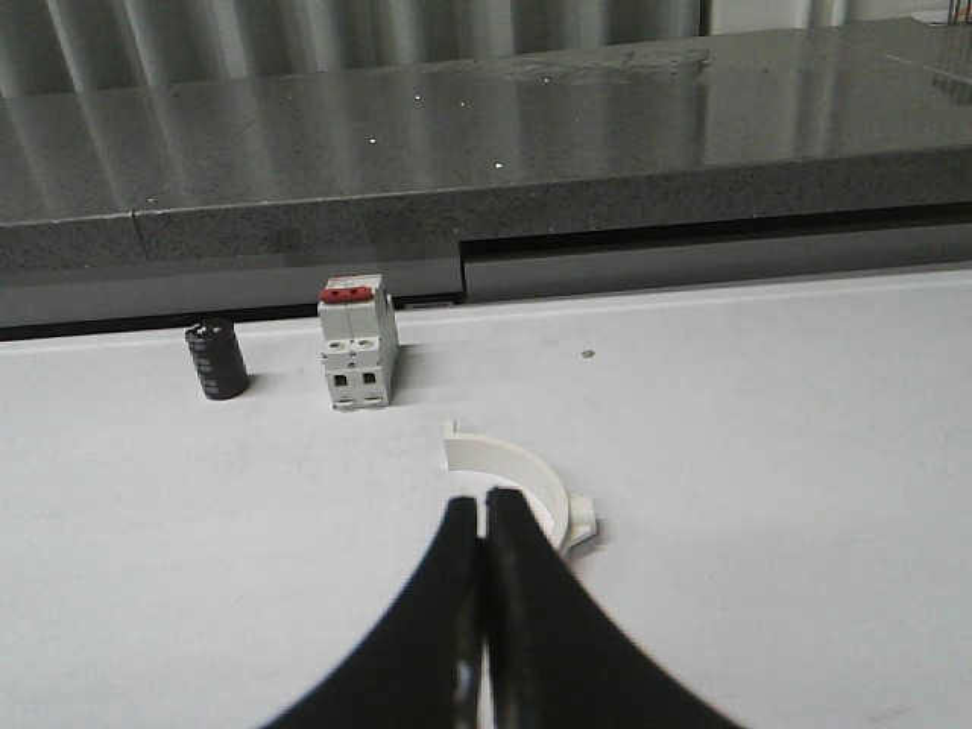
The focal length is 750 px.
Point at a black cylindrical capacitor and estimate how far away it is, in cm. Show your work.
Position in the image: (214, 348)
Edge pixels: (205, 321), (231, 397)
Span in pixels = √((231 - 205)² + (397 - 321)²) = 80 px
True span ≈ 5.2 cm
Distance = focal length · true span / span in pixels = 750 · 5.2 / 80 = 48.8 cm
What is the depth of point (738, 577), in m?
0.327
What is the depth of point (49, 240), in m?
0.544
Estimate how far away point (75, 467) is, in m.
0.445
